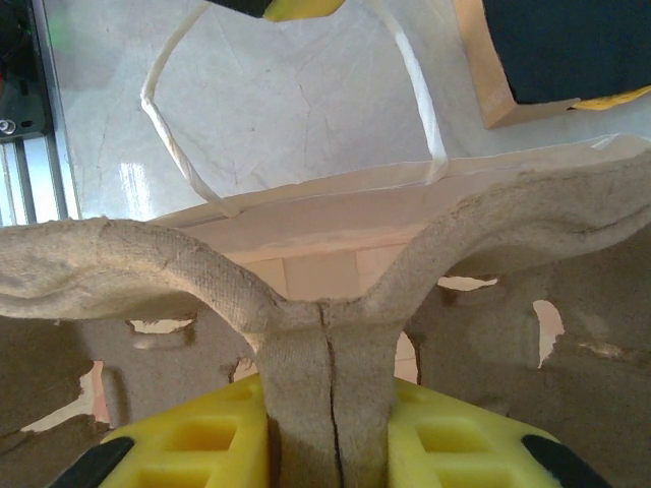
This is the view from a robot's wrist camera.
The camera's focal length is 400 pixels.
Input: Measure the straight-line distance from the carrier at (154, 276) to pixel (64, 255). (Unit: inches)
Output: 0.6 inches
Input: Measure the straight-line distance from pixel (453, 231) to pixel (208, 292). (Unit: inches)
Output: 1.6 inches
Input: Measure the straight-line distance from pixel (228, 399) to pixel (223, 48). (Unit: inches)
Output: 15.5 inches
